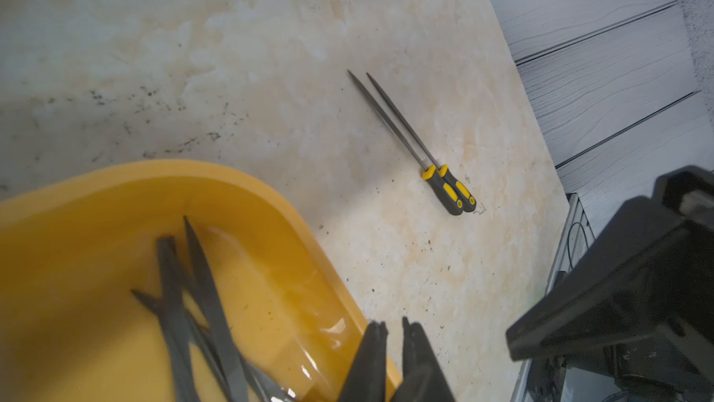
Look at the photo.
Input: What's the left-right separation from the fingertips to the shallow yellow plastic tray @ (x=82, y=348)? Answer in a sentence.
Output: Lining my fingers up with the shallow yellow plastic tray @ (x=82, y=348) takes a sideways move of 12 cm left.
